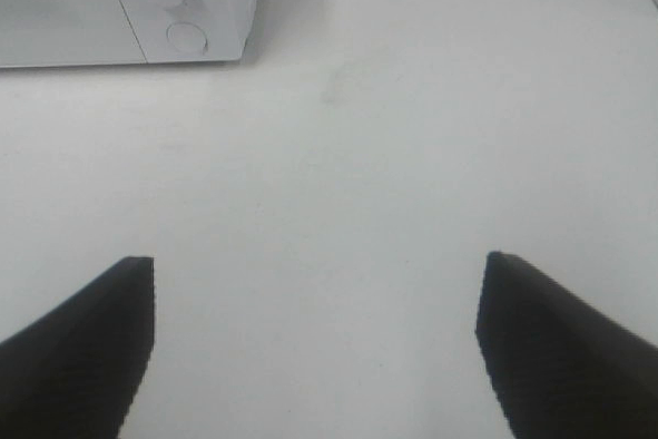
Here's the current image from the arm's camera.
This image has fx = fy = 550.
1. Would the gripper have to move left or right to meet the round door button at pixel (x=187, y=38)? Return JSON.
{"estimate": "left"}
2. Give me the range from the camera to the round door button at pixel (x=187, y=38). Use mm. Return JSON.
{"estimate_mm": 505}
